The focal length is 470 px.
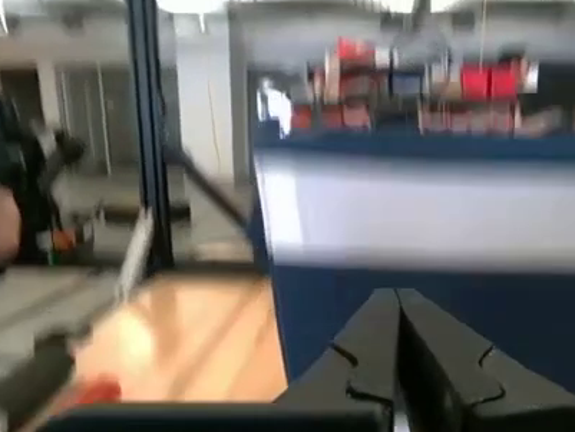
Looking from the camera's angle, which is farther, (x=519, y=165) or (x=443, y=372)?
(x=519, y=165)

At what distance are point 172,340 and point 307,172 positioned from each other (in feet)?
1.624

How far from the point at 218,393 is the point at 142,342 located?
162 millimetres

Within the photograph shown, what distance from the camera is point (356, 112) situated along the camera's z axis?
2.448 m

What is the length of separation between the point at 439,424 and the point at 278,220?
0.278 feet

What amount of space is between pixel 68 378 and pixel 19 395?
0.206ft

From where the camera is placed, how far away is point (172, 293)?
732 millimetres

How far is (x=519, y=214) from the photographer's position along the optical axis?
12.9 centimetres

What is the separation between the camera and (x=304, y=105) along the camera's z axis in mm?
2716

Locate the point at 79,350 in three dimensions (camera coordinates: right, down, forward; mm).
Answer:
(-237, 156, 565)

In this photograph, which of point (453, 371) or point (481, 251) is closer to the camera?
point (453, 371)

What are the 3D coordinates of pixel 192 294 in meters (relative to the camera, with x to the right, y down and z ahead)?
(-0.140, 0.119, 0.722)

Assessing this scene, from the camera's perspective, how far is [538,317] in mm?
139

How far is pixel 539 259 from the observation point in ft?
0.434

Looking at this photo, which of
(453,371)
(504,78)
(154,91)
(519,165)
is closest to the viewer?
(453,371)

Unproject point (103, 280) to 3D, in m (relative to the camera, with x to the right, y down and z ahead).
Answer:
(-0.297, 0.106, 0.800)

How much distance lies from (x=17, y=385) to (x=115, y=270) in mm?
400

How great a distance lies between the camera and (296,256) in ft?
0.478

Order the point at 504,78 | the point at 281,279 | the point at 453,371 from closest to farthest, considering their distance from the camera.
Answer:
the point at 453,371, the point at 281,279, the point at 504,78

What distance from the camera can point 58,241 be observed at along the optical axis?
0.887 metres

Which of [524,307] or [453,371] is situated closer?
[453,371]

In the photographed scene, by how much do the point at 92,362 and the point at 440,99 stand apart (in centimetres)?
200.3

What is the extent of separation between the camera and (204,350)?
1.798 feet
